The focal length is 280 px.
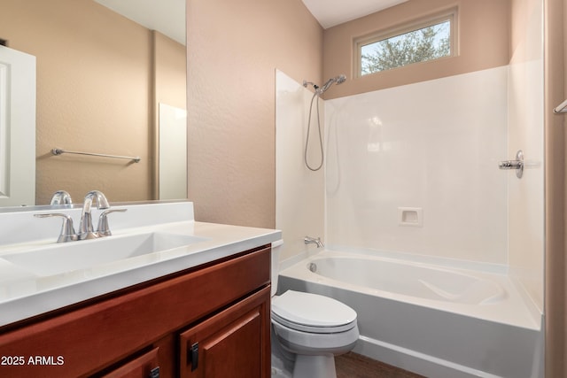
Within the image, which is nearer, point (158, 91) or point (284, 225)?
point (158, 91)

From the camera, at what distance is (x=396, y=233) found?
2.36m

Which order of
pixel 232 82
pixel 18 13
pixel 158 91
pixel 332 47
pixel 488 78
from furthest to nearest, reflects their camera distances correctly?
pixel 332 47, pixel 488 78, pixel 232 82, pixel 158 91, pixel 18 13

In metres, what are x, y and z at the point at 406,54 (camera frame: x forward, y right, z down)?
(2.41, 1.07, -1.17)

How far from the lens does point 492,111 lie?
204cm

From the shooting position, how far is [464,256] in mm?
2117

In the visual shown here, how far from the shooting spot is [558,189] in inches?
47.5

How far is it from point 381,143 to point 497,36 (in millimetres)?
1083

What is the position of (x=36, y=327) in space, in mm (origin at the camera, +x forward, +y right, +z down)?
(413, -368, 208)

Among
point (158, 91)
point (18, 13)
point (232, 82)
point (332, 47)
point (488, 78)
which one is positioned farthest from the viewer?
point (332, 47)

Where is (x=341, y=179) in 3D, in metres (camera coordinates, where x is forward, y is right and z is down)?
(2.63, 0.55, -0.09)

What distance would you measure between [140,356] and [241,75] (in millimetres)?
1529

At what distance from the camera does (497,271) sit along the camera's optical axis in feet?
6.59

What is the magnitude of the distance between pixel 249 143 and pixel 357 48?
1632 mm

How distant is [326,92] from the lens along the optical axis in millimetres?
2697

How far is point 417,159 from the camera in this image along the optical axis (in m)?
2.29

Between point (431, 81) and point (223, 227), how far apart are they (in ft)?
6.81

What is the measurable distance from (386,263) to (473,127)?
4.08 feet

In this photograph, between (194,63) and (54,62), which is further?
(194,63)

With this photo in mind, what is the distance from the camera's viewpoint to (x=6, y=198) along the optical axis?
0.84m

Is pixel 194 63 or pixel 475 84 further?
pixel 475 84

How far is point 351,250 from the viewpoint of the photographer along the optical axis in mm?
2559

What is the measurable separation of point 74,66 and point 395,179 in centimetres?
222
